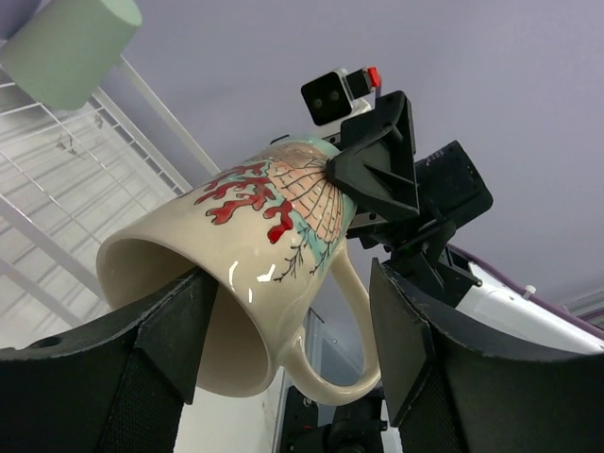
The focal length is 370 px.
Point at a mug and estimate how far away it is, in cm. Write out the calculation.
Position in the image: (265, 226)
Edge pixels: (217, 176), (249, 395)
Size in the image = √((249 - 217)² + (395 - 176)²) = 221 px
True size ≈ 9.8 cm
Distance = focal length · true size / size in the image = 370 · 9.8 / 221 = 16.4 cm
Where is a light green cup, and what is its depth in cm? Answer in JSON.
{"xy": [59, 57], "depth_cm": 35.9}
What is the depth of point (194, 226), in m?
0.138
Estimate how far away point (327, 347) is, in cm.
74.7
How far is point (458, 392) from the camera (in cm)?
7.7
